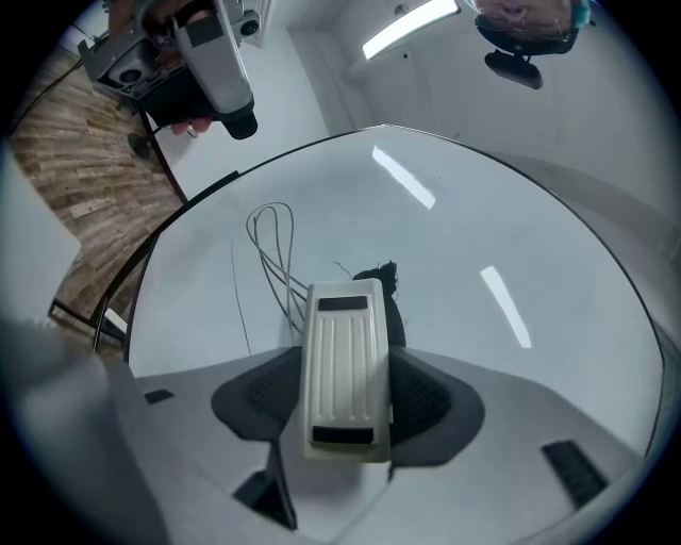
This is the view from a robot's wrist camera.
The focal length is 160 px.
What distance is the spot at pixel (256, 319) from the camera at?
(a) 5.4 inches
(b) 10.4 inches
(a)
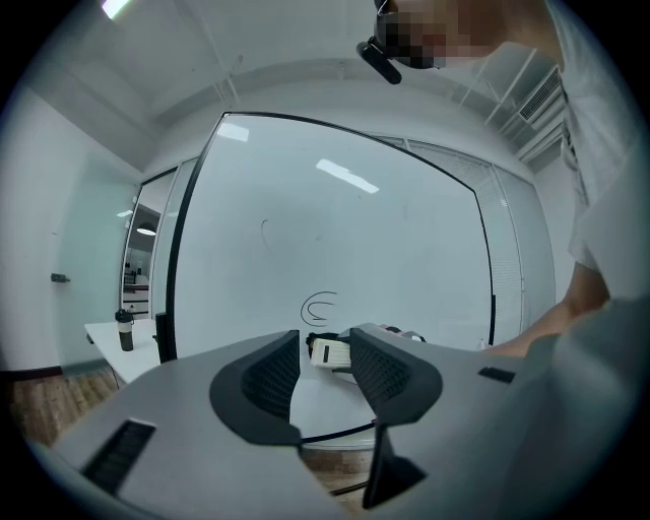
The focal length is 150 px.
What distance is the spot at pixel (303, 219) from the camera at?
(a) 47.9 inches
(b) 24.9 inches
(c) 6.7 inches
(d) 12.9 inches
(d)
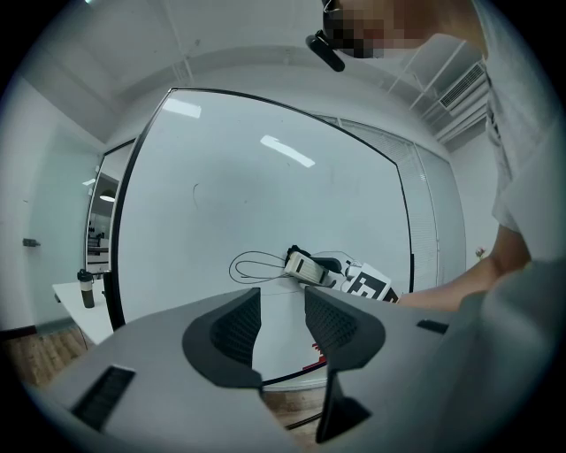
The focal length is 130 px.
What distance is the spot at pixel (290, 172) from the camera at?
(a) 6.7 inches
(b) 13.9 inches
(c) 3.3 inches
(b)
